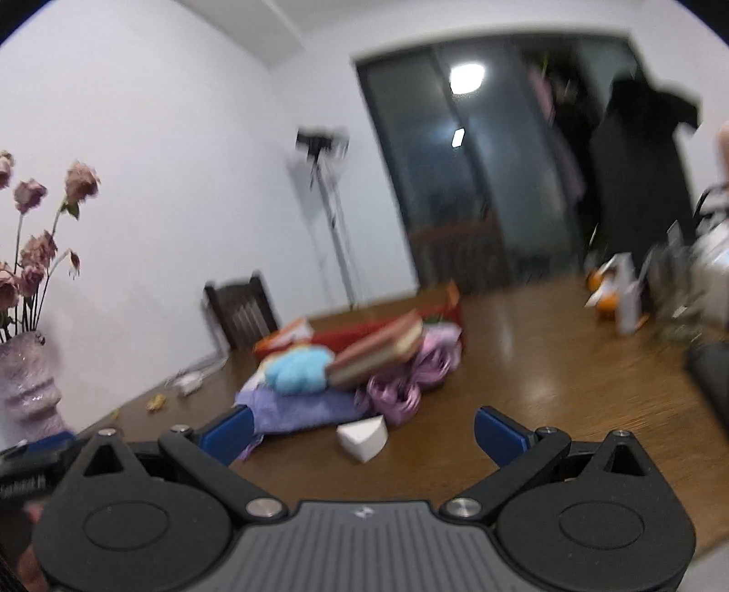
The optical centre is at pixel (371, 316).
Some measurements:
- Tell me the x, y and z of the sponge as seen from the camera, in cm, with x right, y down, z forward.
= [1.3, 2.1, 32.7]
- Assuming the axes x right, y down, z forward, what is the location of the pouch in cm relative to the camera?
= [-6.9, 8.5, 35.5]
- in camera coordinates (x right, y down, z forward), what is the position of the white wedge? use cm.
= [-0.2, 9.2, 27.3]
